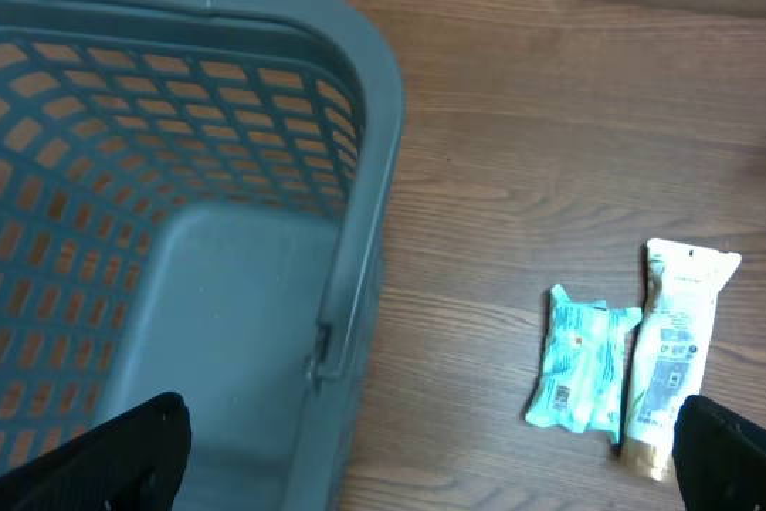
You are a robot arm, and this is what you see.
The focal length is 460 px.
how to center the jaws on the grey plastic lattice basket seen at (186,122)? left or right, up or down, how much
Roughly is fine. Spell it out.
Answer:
seventeen centimetres left / two centimetres up
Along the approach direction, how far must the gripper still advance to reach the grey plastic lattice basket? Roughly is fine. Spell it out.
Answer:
twenty-six centimetres
